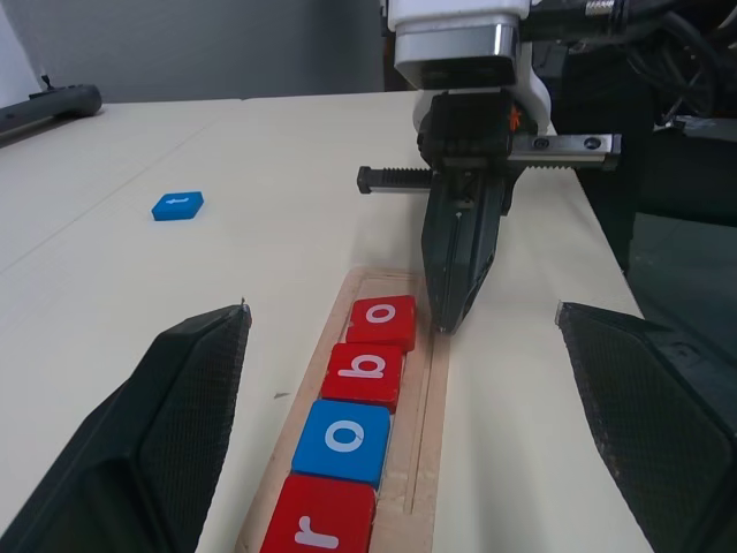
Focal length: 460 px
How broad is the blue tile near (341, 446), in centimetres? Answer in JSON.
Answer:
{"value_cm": 2.8}
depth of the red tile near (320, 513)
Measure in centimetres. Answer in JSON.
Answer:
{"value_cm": 13.0}
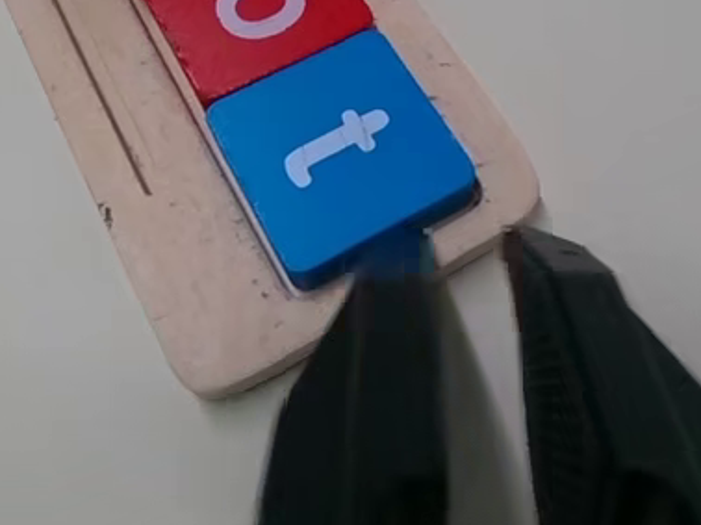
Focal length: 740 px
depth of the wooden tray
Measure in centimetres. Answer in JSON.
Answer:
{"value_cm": 10.4}
